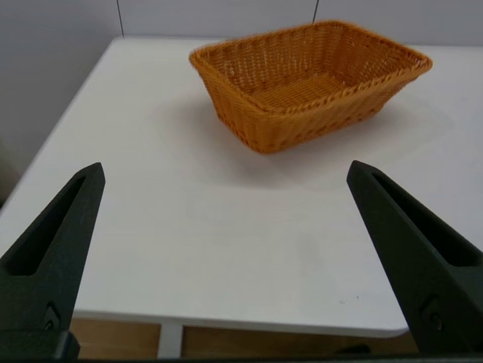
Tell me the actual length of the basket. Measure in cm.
28.7cm

